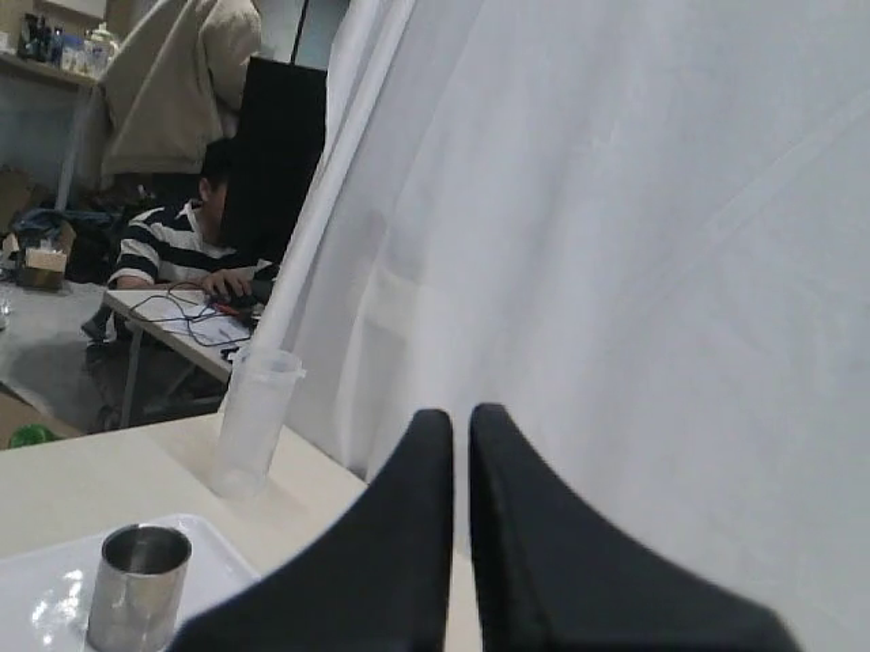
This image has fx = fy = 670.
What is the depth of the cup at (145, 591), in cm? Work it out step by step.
Physical size ≈ 6.8 cm
Endpoints: (95, 582), (179, 597)
Apparent size = √((179 - 95)² + (597 - 582)²) = 85 px
Distance = focal length · physical size / apparent size = 670 · 6.8 / 85 = 53.6 cm
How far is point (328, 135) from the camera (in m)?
0.930
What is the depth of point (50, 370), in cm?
280.0
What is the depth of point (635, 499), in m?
0.720
